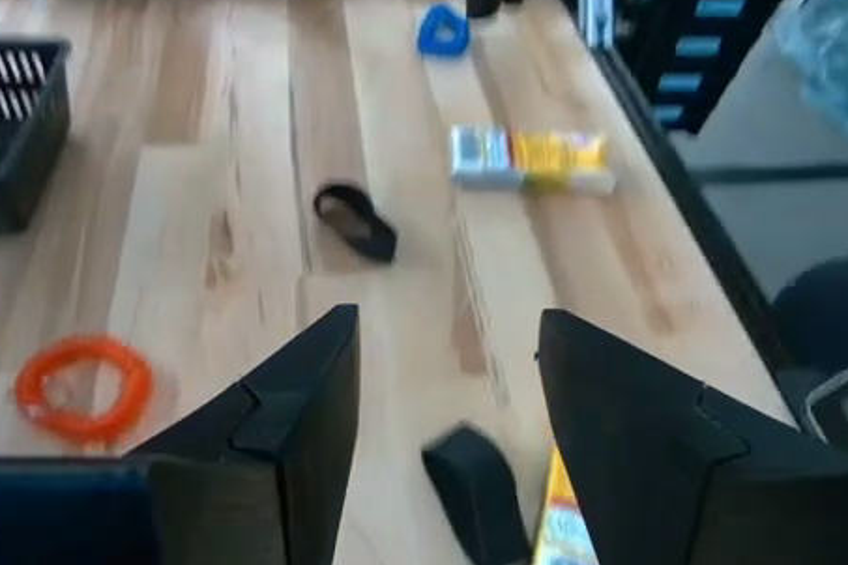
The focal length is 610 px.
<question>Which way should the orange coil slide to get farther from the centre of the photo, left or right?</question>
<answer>left</answer>
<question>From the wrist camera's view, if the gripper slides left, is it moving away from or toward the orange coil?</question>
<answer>toward</answer>
